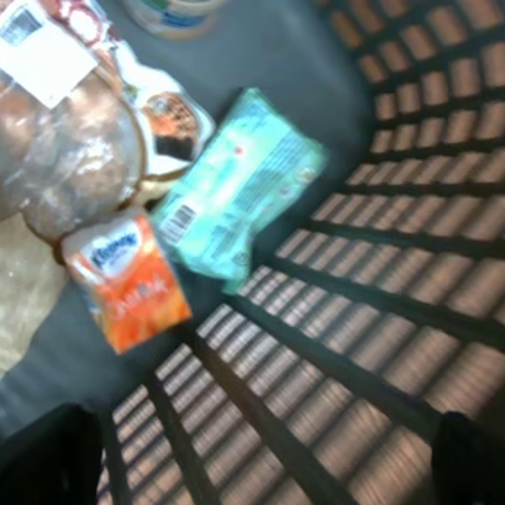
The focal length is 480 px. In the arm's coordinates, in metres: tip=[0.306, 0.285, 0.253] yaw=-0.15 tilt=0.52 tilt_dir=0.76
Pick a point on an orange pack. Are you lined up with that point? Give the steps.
Orange pack: at (113, 256)
Where the gripper would land: (149, 304)
Gap right in the image ≈ -0.021 m
Gap up in the image ≈ 0.029 m
Image right, in the arm's axes = (cos(yaw), sin(yaw)) = (cos(-0.15), sin(-0.15)) = (0.989, -0.149)
Image up, in the arm's axes = (-sin(yaw), cos(yaw)) = (0.149, 0.989)
Move = gap right × image right + gap up × image up = -0.021 × (0.989, -0.149) + 0.029 × (0.149, 0.989) = (-0.016, 0.032) m
Target = tip + move = (0.306, 0.285) + (-0.016, 0.032) = (0.290, 0.317) m
Distance to move = √((-0.016)² + 0.032²) = 0.036 m
Lined up (within 0.02 m)? 0.036 ≥ 0.02, so no
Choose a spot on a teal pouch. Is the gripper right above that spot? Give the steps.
Teal pouch: at (259, 165)
Where the gripper would land: (149, 304)
Gap right in the image ≈ 0.069 m
Gap up in the image ≈ 0.085 m
Image right, in the arm's axes = (cos(yaw), sin(yaw)) = (cos(-0.15), sin(-0.15)) = (0.989, -0.149)
Image up, in the arm's axes = (-sin(yaw), cos(yaw)) = (0.149, 0.989)
Move = gap right × image right + gap up × image up = 0.069 × (0.989, -0.149) + 0.085 × (0.149, 0.989) = (0.081, 0.074) m
Target = tip + move = (0.306, 0.285) + (0.081, 0.074) = (0.387, 0.359) m
Distance to move = √(0.081² + 0.074²) = 0.110 m
Lined up (within 0.02 m)? 0.110 ≥ 0.02, so no
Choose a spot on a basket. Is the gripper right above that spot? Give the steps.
Basket: at (473, 267)
Where the gripper would land: (149, 304)
Gap right in the image ≈ 0.107 m
Gap up in the image ≈ 0.028 m
Image right, in the arm's axes = (cos(yaw), sin(yaw)) = (cos(-0.15), sin(-0.15)) = (0.989, -0.149)
Image up, in the arm's axes = (-sin(yaw), cos(yaw)) = (0.149, 0.989)
Move = gap right × image right + gap up × image up = 0.107 × (0.989, -0.149) + 0.028 × (0.149, 0.989) = (0.110, 0.012) m
Target = tip + move = (0.306, 0.285) + (0.110, 0.012) = (0.416, 0.297) m
Distance to move = √(0.110² + 0.012²) = 0.111 m
Lined up (within 0.02 m)? 0.111 ≥ 0.02, so no
